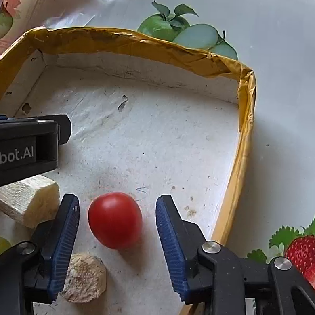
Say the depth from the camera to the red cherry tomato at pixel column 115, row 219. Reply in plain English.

12.6 cm from the camera.

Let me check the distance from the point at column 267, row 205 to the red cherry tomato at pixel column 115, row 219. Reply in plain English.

Straight line: 9.3 cm.

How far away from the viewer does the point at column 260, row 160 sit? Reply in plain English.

15.5 cm or so.

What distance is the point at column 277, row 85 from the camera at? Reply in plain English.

Looks like 16.8 cm.

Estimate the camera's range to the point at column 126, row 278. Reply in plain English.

Estimated at 13.4 cm.

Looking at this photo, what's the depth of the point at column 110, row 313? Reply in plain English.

12.5 cm, roughly.

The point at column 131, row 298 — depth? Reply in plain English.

About 12.9 cm.

